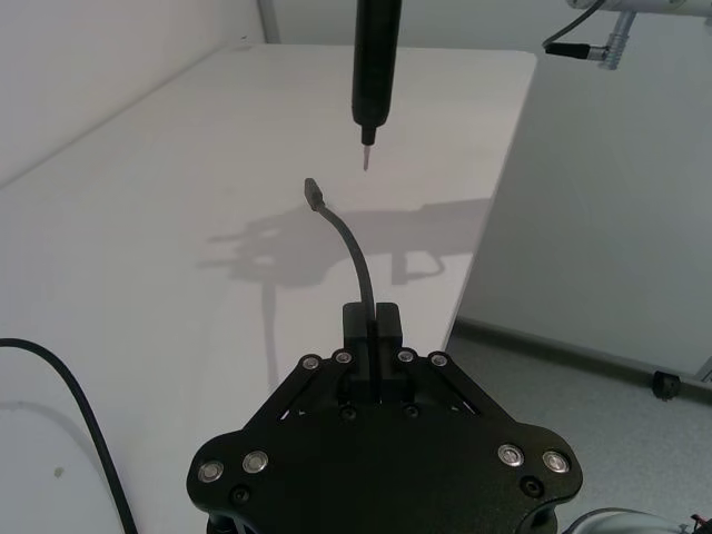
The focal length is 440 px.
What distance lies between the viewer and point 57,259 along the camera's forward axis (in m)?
0.396

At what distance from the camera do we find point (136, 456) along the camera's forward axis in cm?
25.0

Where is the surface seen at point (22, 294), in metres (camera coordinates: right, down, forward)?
(-0.284, 0.022, 0.371)

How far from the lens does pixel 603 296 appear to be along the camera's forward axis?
3.022 ft

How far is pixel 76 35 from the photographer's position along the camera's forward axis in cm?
56.3

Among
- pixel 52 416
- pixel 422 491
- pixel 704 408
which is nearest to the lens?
pixel 422 491

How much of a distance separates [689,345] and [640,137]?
0.486 m

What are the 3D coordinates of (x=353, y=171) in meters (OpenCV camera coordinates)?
(-0.002, -0.097, 0.438)

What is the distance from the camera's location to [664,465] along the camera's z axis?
0.888m

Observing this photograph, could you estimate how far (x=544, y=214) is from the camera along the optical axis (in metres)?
0.864

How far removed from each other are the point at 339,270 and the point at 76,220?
0.288 metres

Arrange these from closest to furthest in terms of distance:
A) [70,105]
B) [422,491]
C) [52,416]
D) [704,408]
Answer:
[422,491] < [52,416] < [70,105] < [704,408]

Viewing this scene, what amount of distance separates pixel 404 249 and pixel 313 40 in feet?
2.030

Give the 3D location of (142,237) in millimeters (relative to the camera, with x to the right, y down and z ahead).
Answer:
(-196, -29, 403)

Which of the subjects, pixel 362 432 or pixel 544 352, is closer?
pixel 362 432

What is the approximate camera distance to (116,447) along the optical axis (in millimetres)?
256

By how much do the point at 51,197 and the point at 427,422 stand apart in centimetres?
51.5

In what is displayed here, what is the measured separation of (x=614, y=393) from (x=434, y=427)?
3.626ft

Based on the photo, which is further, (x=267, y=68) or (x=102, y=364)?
(x=267, y=68)

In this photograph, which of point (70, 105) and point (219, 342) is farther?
point (70, 105)

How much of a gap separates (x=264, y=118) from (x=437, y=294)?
0.378 meters

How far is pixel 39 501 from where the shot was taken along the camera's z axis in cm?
23.7

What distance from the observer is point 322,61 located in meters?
0.684
